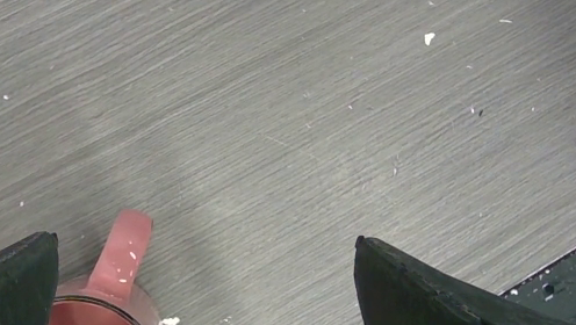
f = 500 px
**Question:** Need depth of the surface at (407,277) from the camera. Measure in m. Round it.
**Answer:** approximately 0.11 m

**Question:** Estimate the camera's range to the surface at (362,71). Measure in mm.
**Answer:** approximately 379 mm

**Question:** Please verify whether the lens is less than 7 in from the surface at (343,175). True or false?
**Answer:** false

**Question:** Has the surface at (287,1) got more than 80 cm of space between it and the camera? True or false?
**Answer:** false

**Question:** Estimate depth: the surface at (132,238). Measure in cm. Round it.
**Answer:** approximately 22 cm

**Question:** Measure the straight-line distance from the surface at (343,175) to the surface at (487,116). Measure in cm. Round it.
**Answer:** approximately 12 cm

